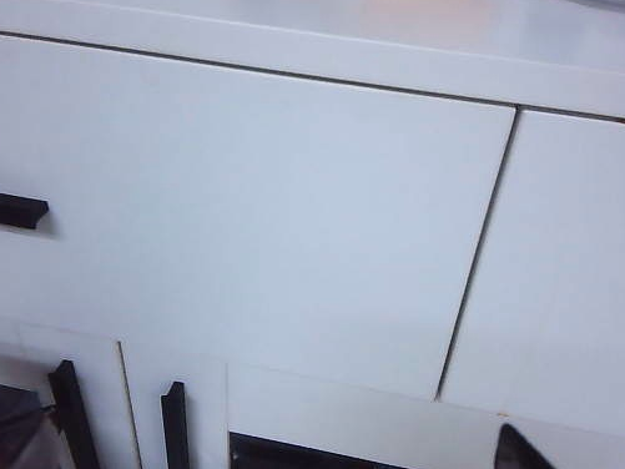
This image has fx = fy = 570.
Measure how far the spot at pixel 502,195 and the spot at pixel 620,51 are from each other. (in mm)
75 mm.
Say which is more distant from the camera: the spot at pixel 620,51 or the spot at pixel 533,328.
The spot at pixel 533,328.
What's the depth to the spot at pixel 502,195, in mm?
248 mm.
At what distance from the camera does the spot at pixel 509,326 appear, in mm?
291 mm.
the depth at the spot at pixel 463,409, in mm?
336 mm.
